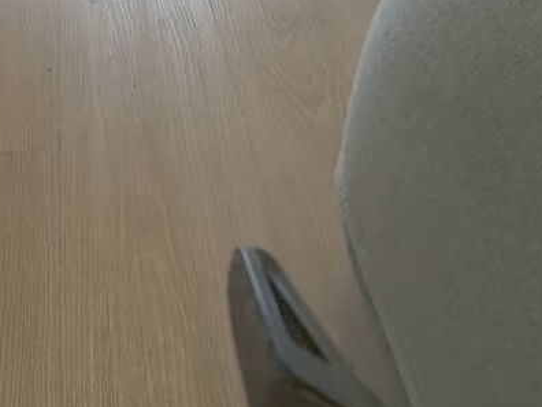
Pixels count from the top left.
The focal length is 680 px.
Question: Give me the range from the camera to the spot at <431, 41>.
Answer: Seen from the camera, the spot at <431, 41> lies at a depth of 12.5 inches.

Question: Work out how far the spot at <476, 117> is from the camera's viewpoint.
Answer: The camera sees the spot at <476, 117> at a depth of 11.3 inches.

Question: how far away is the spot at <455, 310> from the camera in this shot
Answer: The depth of the spot at <455, 310> is 12.3 inches.

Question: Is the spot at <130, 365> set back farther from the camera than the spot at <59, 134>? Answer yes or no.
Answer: no

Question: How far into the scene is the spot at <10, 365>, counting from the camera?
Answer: In camera coordinates, the spot at <10, 365> has a depth of 17.9 inches.

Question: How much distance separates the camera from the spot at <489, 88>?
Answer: From the lens, the spot at <489, 88> is about 11.0 inches away.

